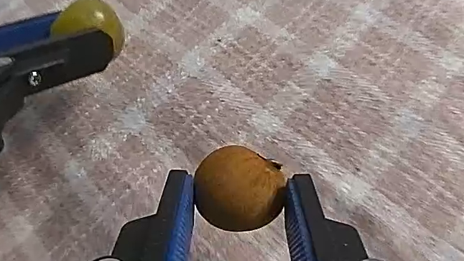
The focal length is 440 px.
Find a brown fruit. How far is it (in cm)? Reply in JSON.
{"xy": [240, 189], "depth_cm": 11.9}
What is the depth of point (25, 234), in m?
0.18
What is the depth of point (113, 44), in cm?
17.7
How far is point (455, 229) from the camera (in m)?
0.15
